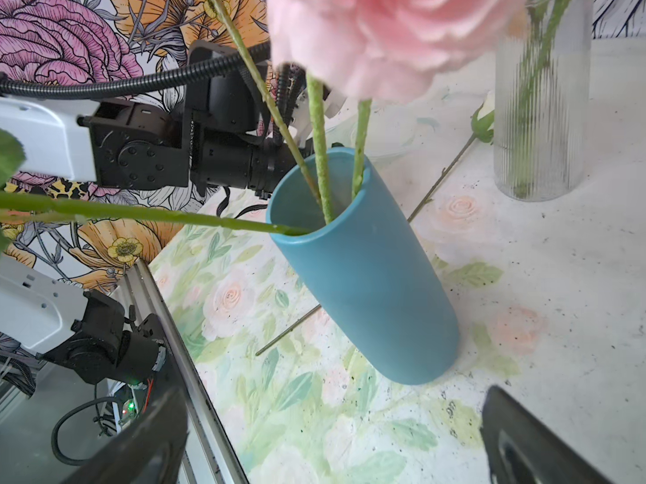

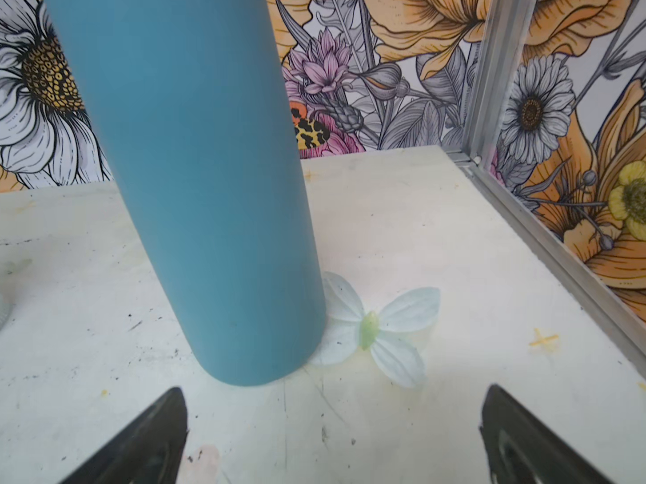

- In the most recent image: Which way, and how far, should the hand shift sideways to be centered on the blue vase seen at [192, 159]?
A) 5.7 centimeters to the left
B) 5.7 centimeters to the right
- A
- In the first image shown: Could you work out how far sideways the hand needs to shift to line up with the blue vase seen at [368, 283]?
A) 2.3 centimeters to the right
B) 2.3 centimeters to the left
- A
